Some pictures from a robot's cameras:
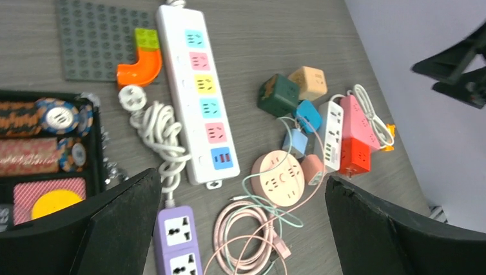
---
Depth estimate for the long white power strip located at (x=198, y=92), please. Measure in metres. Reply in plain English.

0.452 m.

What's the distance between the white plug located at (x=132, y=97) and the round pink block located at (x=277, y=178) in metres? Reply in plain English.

0.265 m

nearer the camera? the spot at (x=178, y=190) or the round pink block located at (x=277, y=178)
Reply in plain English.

the spot at (x=178, y=190)

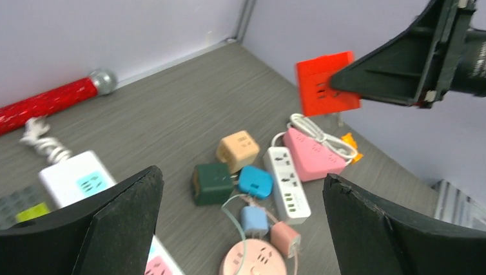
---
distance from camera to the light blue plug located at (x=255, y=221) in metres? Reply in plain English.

The camera is 0.468 m from the light blue plug located at (x=255, y=221).

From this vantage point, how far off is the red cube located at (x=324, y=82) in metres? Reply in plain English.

Depth: 0.284 m.

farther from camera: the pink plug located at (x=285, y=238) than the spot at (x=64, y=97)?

Nope

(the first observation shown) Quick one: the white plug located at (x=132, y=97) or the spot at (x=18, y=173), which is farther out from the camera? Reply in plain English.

The white plug located at (x=132, y=97) is deeper.

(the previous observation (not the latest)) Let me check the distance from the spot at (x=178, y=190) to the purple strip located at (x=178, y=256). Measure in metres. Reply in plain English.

Estimated: 0.097 m.

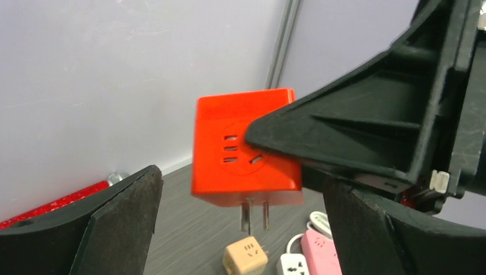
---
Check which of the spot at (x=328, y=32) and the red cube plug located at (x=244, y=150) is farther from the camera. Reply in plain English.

The spot at (x=328, y=32) sits farther back.

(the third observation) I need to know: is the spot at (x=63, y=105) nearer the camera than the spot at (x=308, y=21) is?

Yep

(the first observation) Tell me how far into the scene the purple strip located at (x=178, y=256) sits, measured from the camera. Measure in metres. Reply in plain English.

I'd say 0.361 m.

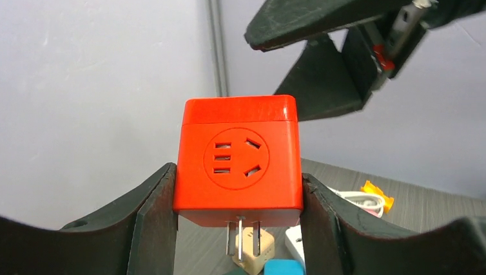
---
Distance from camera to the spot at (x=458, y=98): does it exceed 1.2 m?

Nope

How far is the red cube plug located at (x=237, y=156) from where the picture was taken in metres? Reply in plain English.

It's roughly 0.130 m from the lens.

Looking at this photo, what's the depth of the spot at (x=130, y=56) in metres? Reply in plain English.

Close to 0.573 m.

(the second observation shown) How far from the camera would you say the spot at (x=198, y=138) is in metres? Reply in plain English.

0.584 m, roughly.

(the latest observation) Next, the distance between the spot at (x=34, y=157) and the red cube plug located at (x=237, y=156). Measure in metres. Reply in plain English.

0.465 m or so.

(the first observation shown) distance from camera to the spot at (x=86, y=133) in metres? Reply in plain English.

I'd estimate 0.347 m.

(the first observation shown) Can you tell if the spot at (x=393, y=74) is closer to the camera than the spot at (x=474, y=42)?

Nope

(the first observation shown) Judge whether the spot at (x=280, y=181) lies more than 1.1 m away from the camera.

Nope

